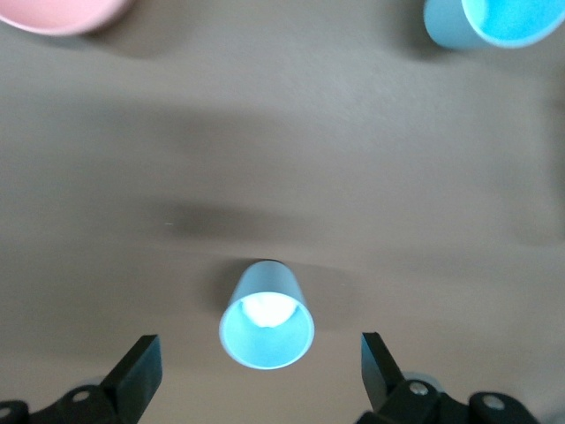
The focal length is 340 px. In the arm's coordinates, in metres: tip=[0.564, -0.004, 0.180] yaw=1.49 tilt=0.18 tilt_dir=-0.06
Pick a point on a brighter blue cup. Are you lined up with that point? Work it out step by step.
Brighter blue cup: at (457, 24)
Where the gripper would land: (270, 220)
Offset right in the picture ~ 0.133 m
Offset up in the picture ~ 0.158 m
Picture right, in the arm's axes = (cos(yaw), sin(yaw)) = (cos(1.49), sin(1.49)) = (0.081, 0.997)
Picture up, in the arm's axes = (-sin(yaw), cos(yaw)) = (-0.997, 0.081)
Move = offset right * picture right + offset up * picture up = 0.133 * (0.081, 0.997) + 0.158 * (-0.997, 0.081) = (-0.147, 0.145) m
Target = tip + move = (0.564, -0.004) + (-0.147, 0.145) = (0.417, 0.141) m
Length of the move = sqrt((-0.147)**2 + 0.145**2) = 0.206 m
Lined up (within 0.02 m)? 0.206 >= 0.02, so no
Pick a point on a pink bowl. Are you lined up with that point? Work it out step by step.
Pink bowl: at (41, 17)
Where the gripper would land: (270, 220)
Offset right in the picture ~ -0.164 m
Offset up in the picture ~ 0.172 m
Picture right, in the arm's axes = (cos(yaw), sin(yaw)) = (cos(1.49), sin(1.49)) = (0.081, 0.997)
Picture up, in the arm's axes = (-sin(yaw), cos(yaw)) = (-0.997, 0.081)
Move = offset right * picture right + offset up * picture up = -0.164 * (0.081, 0.997) + 0.172 * (-0.997, 0.081) = (-0.185, -0.150) m
Target = tip + move = (0.564, -0.004) + (-0.185, -0.150) = (0.379, -0.154) m
Length of the move = sqrt((-0.185)**2 + (-0.150)**2) = 0.238 m
Lined up (within 0.02 m)? 0.238 >= 0.02, so no
